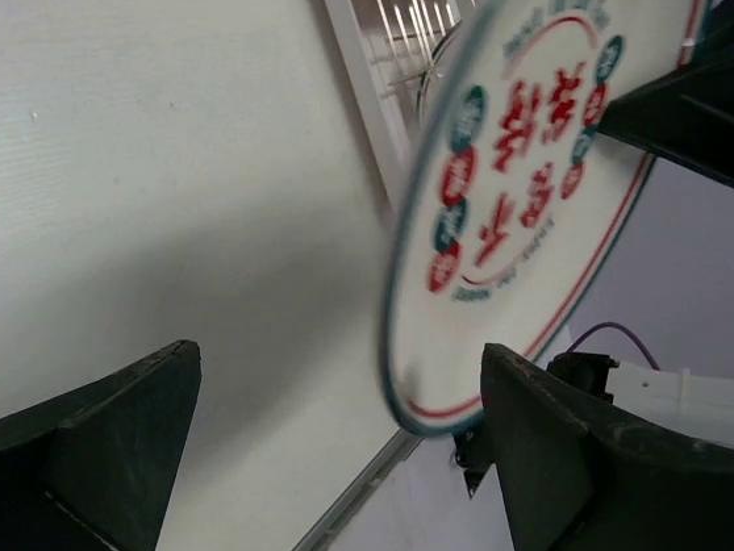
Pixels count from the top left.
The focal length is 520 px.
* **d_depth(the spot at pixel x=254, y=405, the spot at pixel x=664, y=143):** 6 inches
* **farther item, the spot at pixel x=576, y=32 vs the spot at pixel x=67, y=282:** the spot at pixel x=67, y=282
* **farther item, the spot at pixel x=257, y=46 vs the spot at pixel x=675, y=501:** the spot at pixel x=257, y=46
